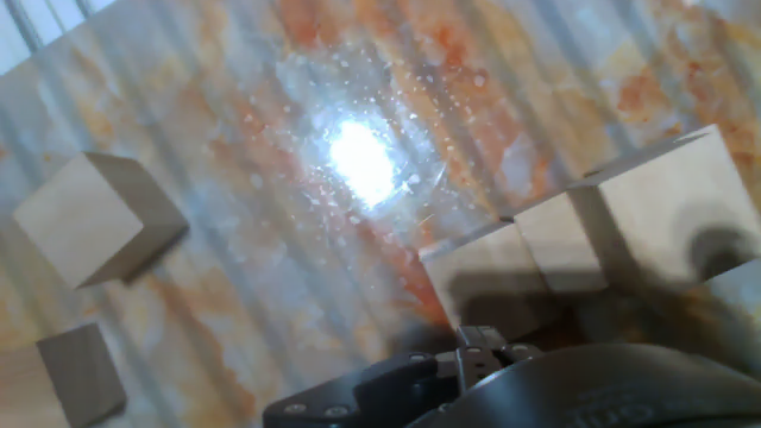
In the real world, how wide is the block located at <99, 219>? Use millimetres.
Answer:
80
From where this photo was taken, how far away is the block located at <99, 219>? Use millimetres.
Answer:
312
